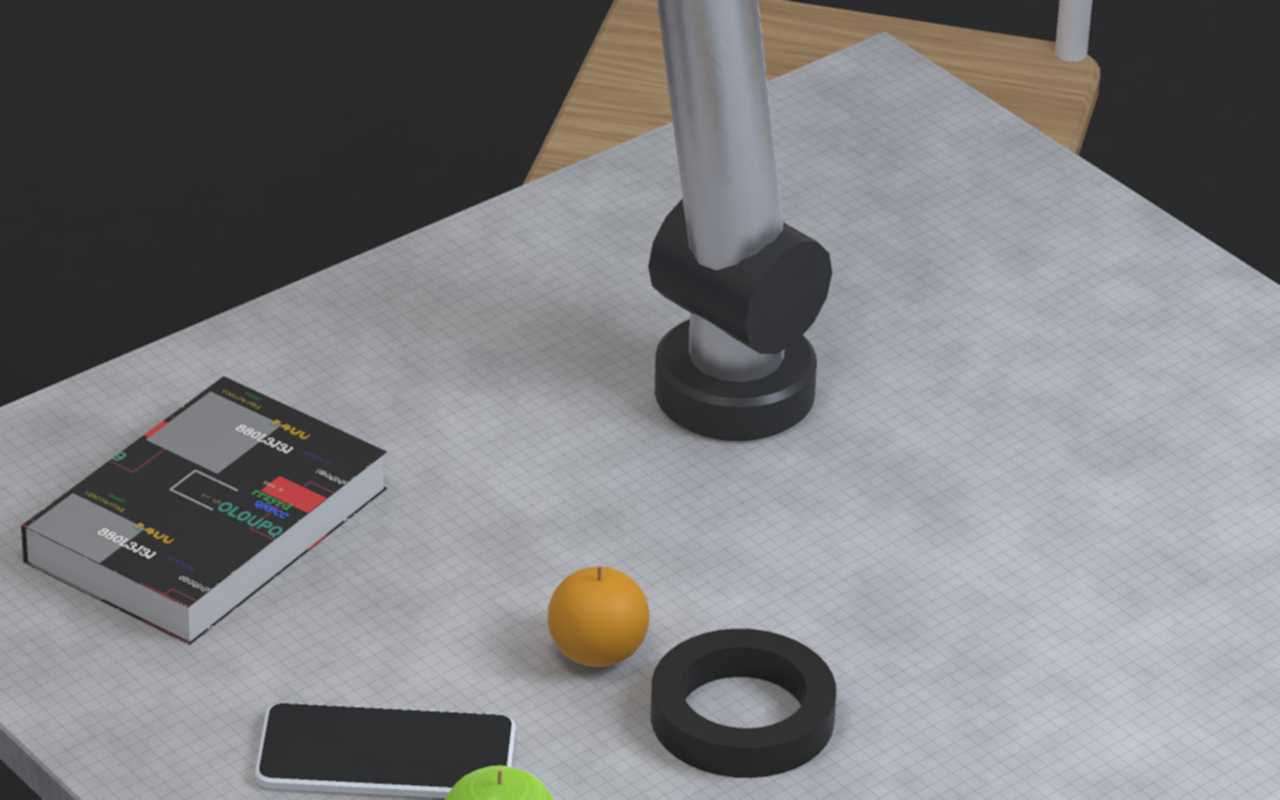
1. Depth reading at the book seen at (204, 509)?
a. 5.99 metres b. 0.72 metres c. 1.45 metres d. 2.95 metres
d
2. What depth would a depth sensor at the camera report for the phone seen at (378, 749)?
a. 1.30 metres b. 0.28 metres c. 0.60 metres d. 2.80 metres
d
3. Camera distance of the spot at pixel (730, 411)?
a. 6.30 metres b. 1.48 metres c. 3.05 metres
c
4. Looking at this photo, what's the depth of the spot at pixel (469, 774)?
a. 2.71 metres b. 1.81 metres c. 1.20 metres
a
5. distance camera the spot at pixel (258, 542)
a. 5.03 metres b. 2.93 metres c. 8.65 metres
b
6. Let me know the depth of the spot at pixel (715, 353).
a. 3.06 metres b. 6.49 metres c. 13.76 metres d. 29.18 metres
a
